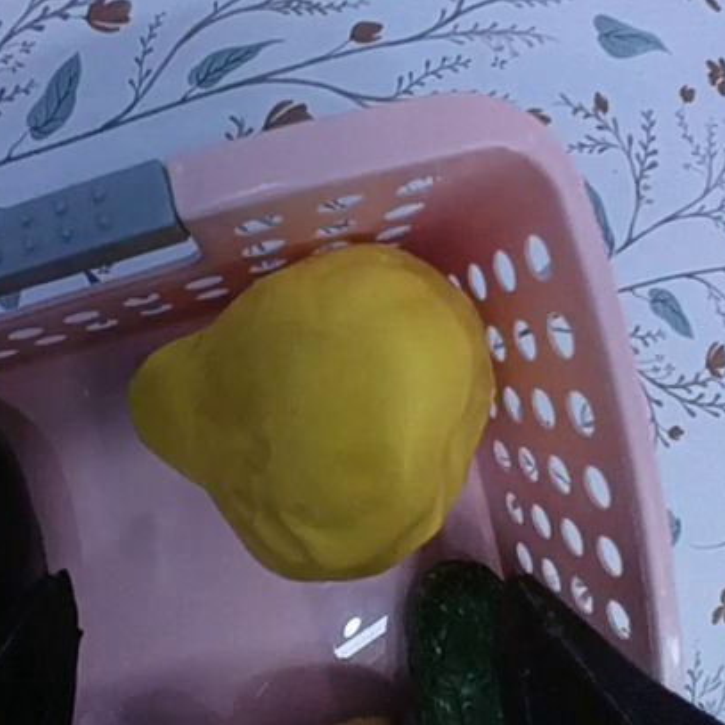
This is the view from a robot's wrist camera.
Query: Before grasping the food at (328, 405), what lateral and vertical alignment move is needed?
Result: Right by 7 millimeters, up by 27 millimeters.
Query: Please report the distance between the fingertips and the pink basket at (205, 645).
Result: 87 millimeters.
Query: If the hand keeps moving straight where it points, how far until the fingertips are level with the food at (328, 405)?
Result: 23 millimeters.
